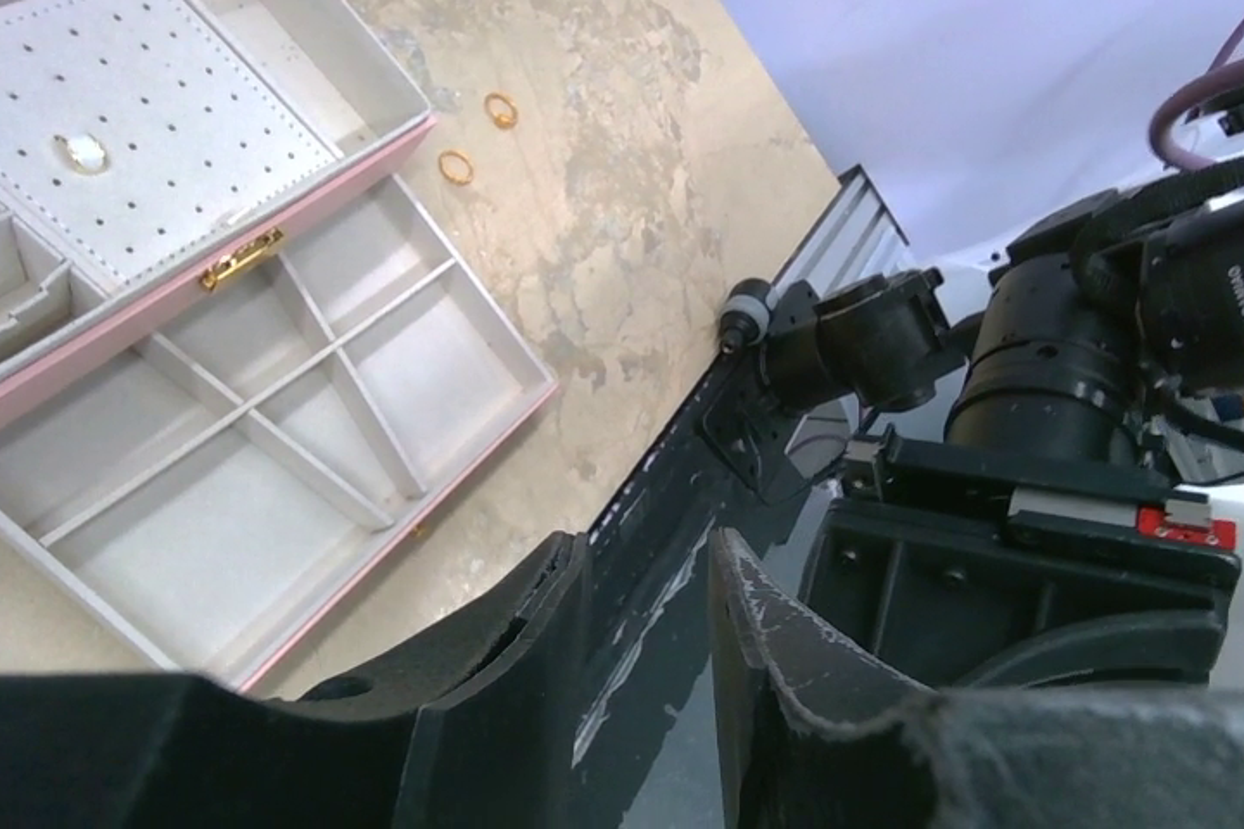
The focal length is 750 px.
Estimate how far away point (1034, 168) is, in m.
0.675
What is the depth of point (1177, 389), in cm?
22.6
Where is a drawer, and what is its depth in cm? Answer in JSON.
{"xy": [220, 475], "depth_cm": 31.2}
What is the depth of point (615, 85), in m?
0.552
